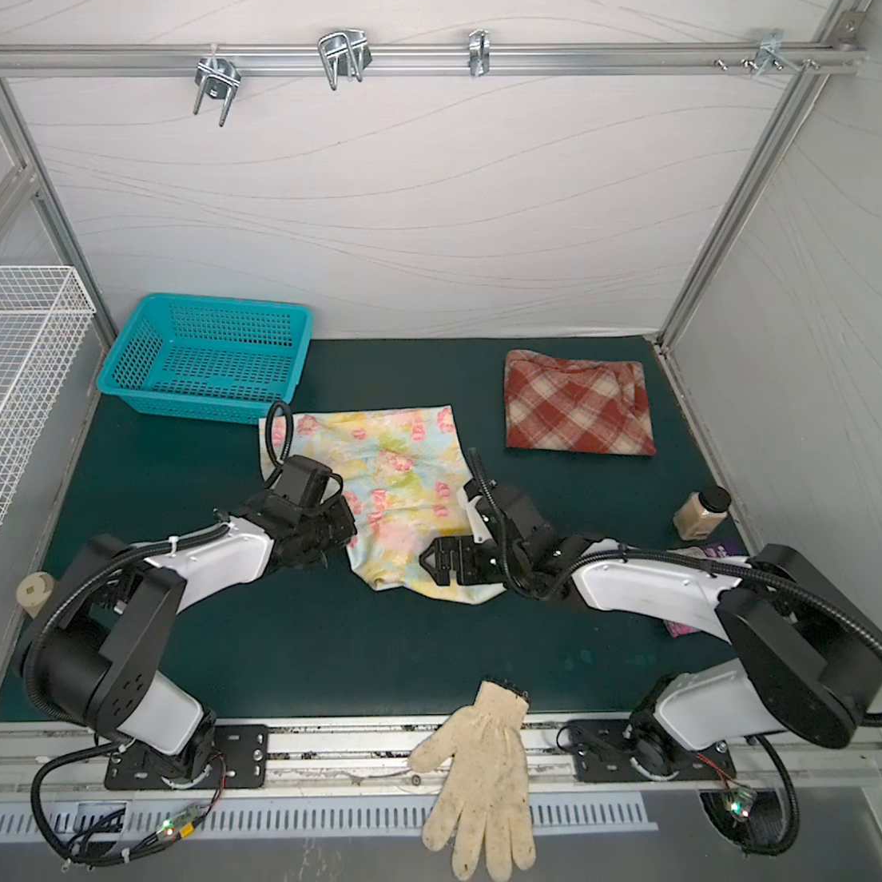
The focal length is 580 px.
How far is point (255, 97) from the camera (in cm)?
88.3
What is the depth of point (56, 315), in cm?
72.9
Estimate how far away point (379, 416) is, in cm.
108.6
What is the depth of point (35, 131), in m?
0.921
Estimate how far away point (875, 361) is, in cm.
77.9
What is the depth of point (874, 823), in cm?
71.8
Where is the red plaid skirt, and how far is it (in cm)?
(574, 406), 109.9 cm
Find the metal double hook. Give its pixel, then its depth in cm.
(347, 51), 78.9 cm
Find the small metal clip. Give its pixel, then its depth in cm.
(478, 56), 80.1 cm
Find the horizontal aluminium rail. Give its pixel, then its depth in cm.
(370, 57), 78.7 cm
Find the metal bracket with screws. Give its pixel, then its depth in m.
(769, 53), 0.785 m
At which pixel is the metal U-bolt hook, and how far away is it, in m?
(218, 76), 0.804 m
